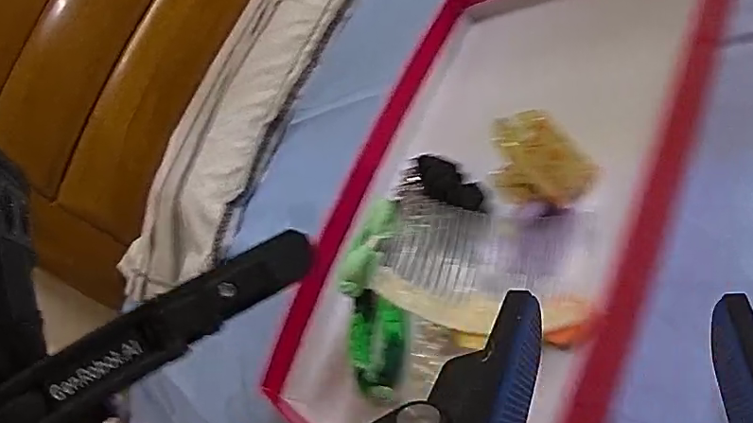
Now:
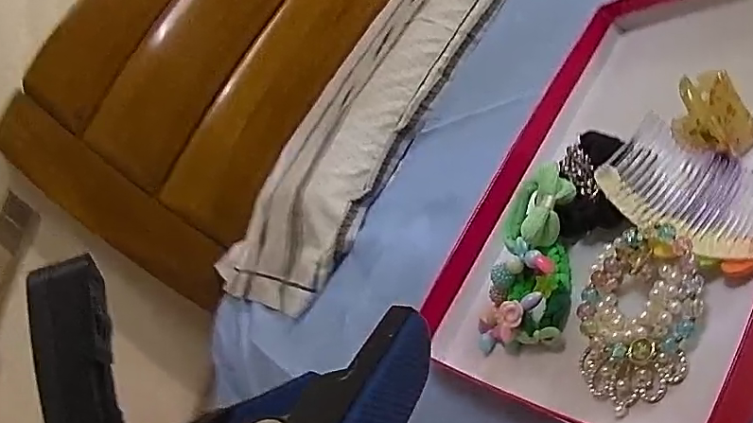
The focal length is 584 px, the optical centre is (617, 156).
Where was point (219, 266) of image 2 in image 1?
[121, 266]
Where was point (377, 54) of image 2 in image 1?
[253, 34]
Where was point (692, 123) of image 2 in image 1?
[512, 174]
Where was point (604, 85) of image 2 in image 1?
[451, 86]
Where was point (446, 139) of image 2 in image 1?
[311, 135]
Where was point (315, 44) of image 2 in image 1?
[199, 22]
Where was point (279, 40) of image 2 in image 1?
[163, 20]
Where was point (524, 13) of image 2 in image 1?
out of view
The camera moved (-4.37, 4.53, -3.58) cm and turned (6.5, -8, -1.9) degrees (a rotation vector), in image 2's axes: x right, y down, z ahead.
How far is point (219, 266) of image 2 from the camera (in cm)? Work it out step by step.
Match in image 1: (121, 266)
Lens distortion: too large to triangulate
Depth by eye ≈ 77.8 cm
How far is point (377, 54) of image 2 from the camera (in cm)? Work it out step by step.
Match in image 1: (253, 34)
Lens distortion: too large to triangulate
Depth by eye ≈ 76.0 cm
